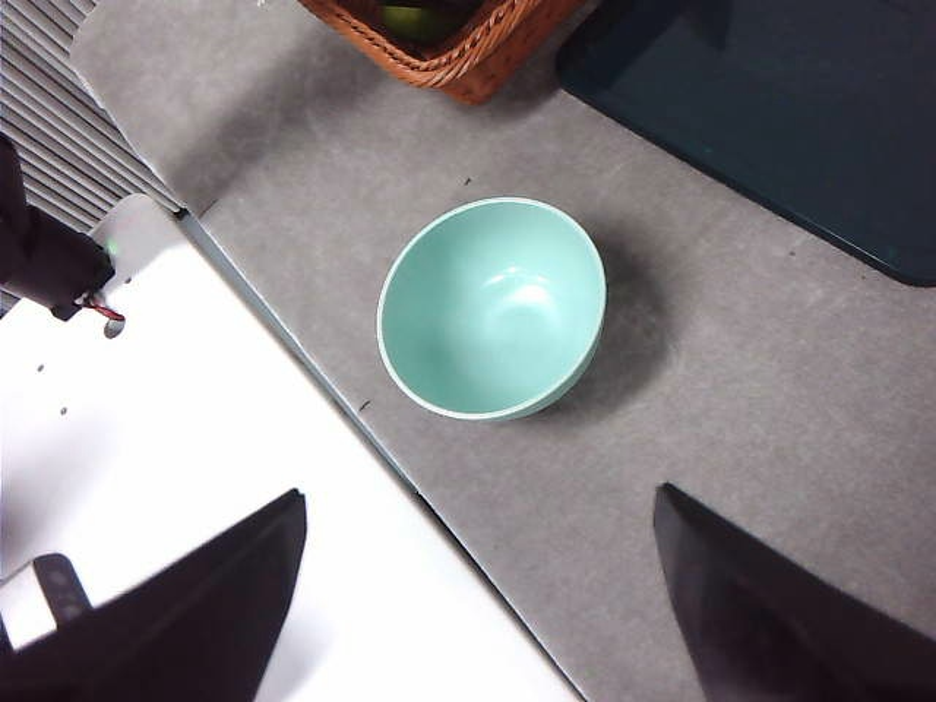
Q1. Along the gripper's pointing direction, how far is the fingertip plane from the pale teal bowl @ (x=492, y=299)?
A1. approx. 26.1 cm

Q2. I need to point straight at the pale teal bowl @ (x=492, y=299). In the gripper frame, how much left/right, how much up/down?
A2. right: 0.7 cm; down: 3.9 cm

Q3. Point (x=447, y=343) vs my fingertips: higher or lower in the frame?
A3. higher

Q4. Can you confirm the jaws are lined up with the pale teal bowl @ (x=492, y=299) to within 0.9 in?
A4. no

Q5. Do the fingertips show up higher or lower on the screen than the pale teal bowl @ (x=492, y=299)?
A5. lower

